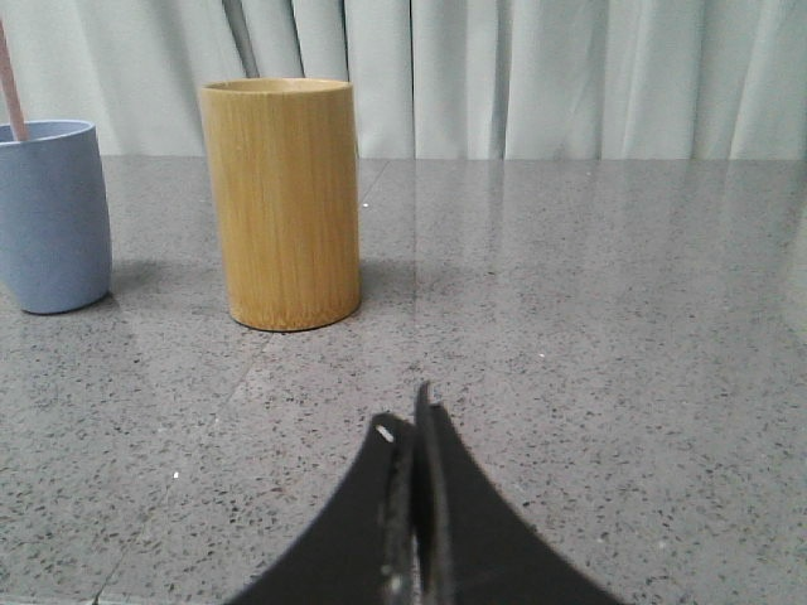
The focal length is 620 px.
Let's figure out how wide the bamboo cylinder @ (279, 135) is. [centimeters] Roughly 7.6 cm.
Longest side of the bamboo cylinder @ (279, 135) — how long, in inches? Roughly 5.9 in.
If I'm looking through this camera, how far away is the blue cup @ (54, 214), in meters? Roughly 0.352 m.
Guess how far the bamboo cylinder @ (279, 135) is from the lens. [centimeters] Roughly 30.9 cm.
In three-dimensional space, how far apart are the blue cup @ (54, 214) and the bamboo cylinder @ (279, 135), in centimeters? Roughly 14.5 cm.
